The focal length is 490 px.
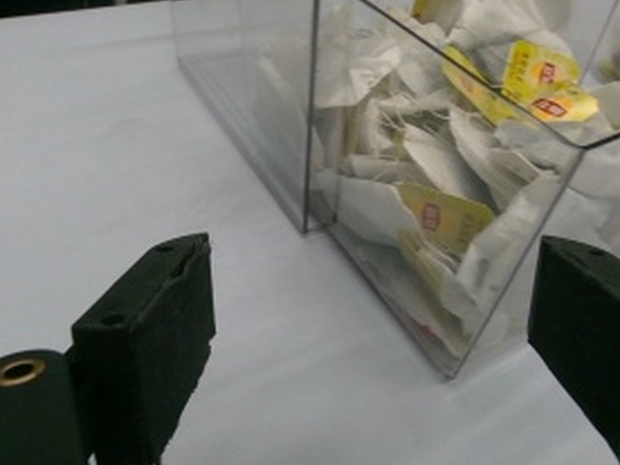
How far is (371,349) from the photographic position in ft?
0.577

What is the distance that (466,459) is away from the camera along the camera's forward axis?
0.148 m

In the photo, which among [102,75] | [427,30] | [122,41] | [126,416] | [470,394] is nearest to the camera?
[126,416]

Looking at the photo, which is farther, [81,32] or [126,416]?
[81,32]

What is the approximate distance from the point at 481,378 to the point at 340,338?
5.2cm

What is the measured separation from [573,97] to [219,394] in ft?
0.573

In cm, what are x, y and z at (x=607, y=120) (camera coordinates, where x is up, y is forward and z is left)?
(4.5, 19.0, -11.9)

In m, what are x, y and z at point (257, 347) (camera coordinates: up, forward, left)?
(-0.041, 0.175, 0.019)

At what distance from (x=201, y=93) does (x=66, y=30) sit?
14.2 centimetres

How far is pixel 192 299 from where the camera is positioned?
0.090 meters

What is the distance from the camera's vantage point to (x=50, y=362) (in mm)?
68

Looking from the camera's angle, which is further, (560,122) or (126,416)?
(560,122)

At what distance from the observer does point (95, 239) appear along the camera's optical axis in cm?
20.9

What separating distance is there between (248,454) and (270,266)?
7.7 cm

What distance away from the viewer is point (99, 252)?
0.204 meters

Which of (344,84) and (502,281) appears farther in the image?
(344,84)

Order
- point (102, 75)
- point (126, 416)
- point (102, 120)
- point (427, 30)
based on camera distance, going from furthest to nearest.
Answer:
point (102, 75) → point (102, 120) → point (427, 30) → point (126, 416)

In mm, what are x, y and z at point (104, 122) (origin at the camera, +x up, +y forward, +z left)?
(61, 276, 114)

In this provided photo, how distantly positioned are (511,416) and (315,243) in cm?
10.2

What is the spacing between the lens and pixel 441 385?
0.167m

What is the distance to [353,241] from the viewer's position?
0.661 ft

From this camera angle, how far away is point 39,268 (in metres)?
0.197
